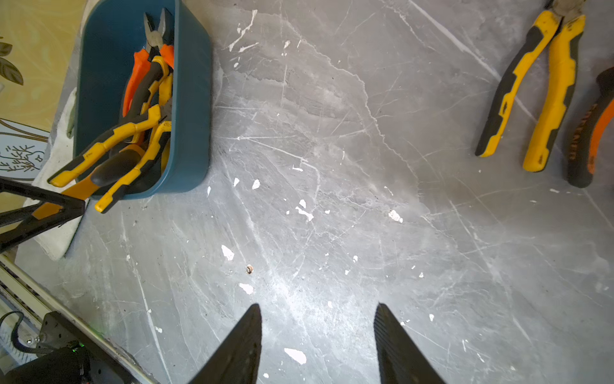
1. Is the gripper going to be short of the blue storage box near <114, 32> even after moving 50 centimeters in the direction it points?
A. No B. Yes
A
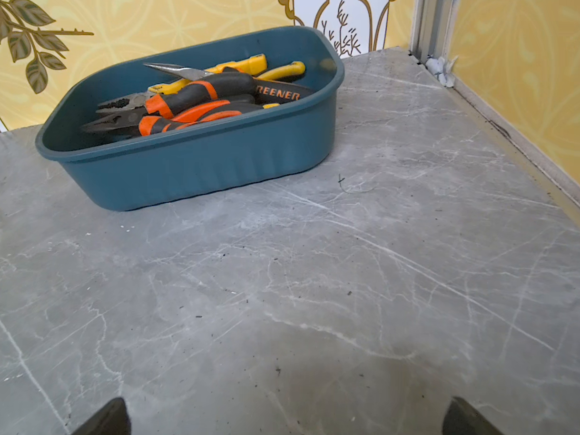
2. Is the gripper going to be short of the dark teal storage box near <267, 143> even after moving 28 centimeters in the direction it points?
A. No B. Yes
A
